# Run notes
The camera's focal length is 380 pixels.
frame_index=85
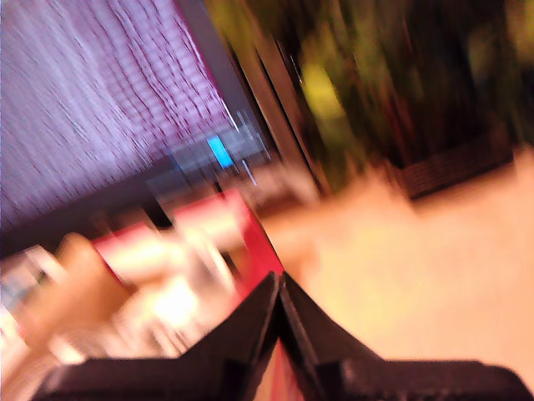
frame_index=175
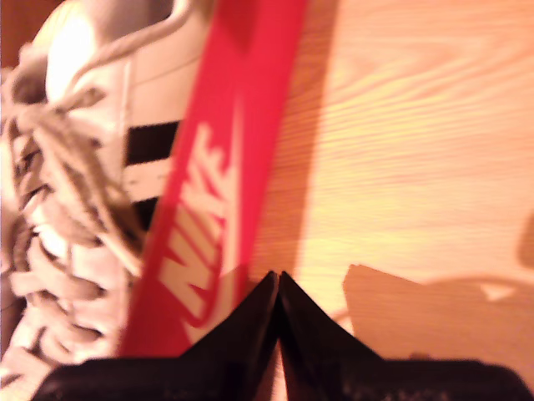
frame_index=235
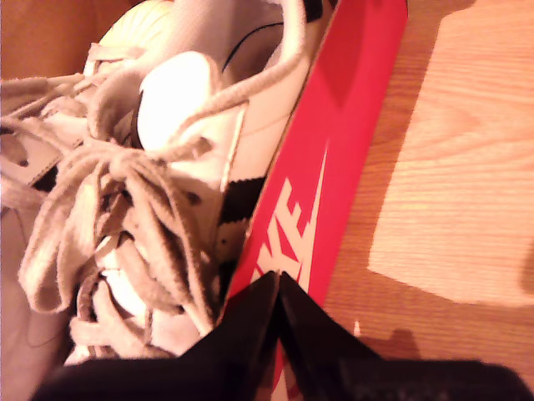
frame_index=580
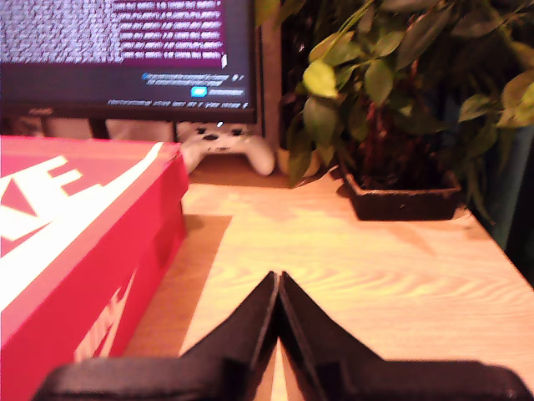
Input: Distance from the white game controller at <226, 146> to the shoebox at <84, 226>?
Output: 13.9 inches
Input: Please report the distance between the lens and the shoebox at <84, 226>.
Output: 10.3 inches
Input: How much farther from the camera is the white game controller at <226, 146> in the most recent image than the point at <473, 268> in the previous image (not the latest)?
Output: 16.7 inches
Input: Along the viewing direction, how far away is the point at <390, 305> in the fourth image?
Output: 13.4 inches
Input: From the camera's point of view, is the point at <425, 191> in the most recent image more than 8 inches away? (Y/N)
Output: Y
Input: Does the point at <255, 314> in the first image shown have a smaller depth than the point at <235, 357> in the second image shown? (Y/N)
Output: N
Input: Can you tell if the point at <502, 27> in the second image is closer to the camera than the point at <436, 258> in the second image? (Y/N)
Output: N
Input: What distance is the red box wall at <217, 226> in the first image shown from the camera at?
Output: 16.3 inches
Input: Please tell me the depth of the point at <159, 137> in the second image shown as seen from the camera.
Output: 6.4 inches
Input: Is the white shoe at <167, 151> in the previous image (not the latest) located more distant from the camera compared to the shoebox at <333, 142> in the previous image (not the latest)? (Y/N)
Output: N
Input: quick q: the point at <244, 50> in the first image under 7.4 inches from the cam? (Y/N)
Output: N
